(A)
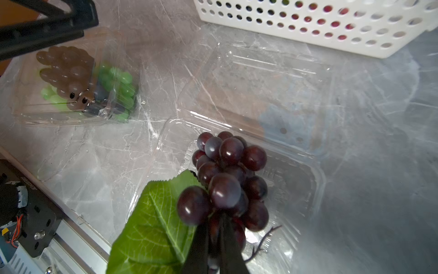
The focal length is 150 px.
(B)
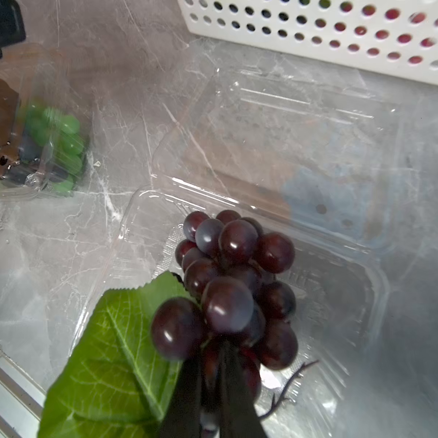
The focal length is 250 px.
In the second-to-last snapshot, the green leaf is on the left.
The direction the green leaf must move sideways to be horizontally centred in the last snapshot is right.
